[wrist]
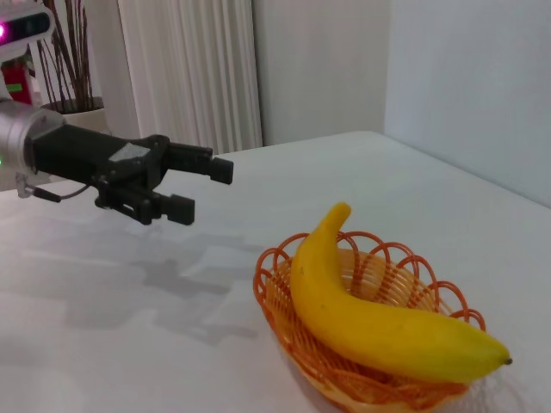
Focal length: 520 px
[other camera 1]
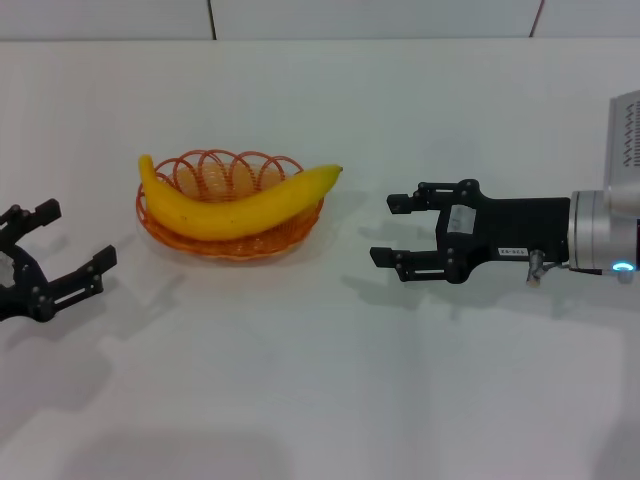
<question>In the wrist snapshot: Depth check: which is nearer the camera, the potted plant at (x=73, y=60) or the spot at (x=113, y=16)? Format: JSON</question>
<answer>{"answer": "spot at (x=113, y=16)"}</answer>
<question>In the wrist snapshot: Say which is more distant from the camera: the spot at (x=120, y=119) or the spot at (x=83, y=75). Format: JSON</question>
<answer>{"answer": "spot at (x=83, y=75)"}</answer>
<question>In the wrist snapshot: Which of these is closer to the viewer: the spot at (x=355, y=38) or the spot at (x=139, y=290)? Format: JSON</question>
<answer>{"answer": "spot at (x=139, y=290)"}</answer>
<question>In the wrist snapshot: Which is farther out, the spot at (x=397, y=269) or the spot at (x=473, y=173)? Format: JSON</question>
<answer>{"answer": "spot at (x=473, y=173)"}</answer>
